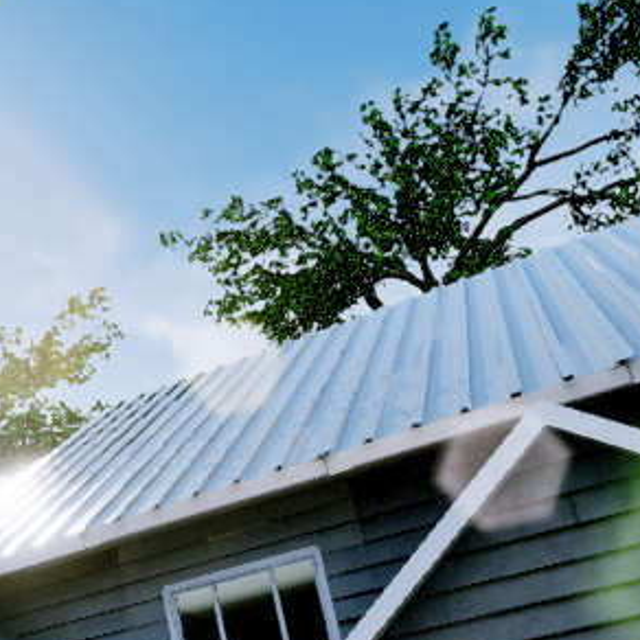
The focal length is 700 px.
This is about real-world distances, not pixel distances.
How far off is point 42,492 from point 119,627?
293cm

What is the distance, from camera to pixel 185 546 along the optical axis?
7927 millimetres

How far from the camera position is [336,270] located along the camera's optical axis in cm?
2885

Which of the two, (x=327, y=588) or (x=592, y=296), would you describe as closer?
(x=327, y=588)

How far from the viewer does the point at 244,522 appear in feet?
25.4

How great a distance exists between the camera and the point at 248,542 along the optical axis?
7.66 meters

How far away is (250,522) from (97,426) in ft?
21.7

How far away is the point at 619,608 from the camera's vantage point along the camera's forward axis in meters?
3.66

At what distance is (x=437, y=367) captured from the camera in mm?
8362

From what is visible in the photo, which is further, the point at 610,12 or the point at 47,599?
the point at 610,12

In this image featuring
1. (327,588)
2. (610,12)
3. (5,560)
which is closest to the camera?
(327,588)

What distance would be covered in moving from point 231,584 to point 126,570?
1370 mm

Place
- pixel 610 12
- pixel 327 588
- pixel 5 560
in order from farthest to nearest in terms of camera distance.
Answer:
pixel 610 12 > pixel 5 560 > pixel 327 588

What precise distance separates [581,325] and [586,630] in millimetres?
4564

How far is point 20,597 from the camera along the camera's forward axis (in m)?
8.53

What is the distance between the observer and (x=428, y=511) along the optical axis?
7.06m

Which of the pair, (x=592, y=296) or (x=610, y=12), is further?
(x=610, y=12)

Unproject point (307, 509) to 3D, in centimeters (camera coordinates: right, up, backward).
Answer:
(-12, -213, -753)

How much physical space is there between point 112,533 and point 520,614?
5.16 metres

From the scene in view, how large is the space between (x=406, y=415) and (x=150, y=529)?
9.98 ft

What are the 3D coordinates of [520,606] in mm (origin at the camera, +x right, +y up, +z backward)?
(1166, -1670, -3836)

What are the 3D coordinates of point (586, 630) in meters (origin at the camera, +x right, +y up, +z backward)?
(1.51, -1.76, -3.70)

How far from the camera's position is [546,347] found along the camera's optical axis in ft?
24.5
